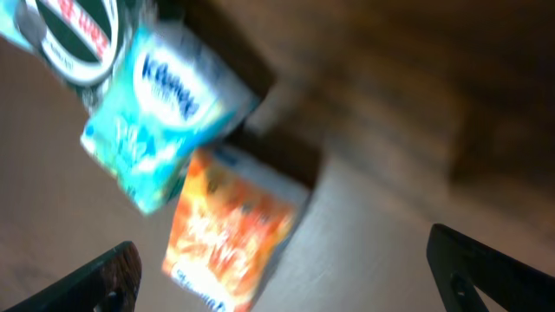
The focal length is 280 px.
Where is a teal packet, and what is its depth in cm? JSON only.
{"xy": [178, 100], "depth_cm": 10.9}
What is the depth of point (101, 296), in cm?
7.5
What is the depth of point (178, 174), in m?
0.126
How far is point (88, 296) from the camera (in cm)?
7.0
